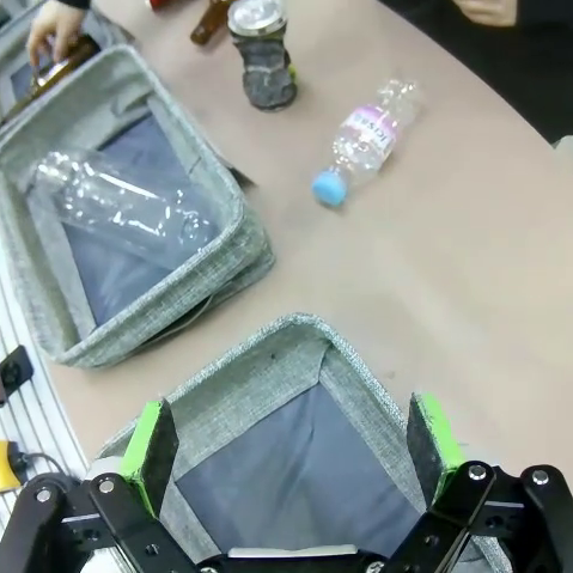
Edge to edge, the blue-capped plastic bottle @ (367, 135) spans 5.4 cm.
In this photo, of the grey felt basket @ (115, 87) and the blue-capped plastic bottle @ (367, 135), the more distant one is the grey felt basket.
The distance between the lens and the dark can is 34.8 cm.
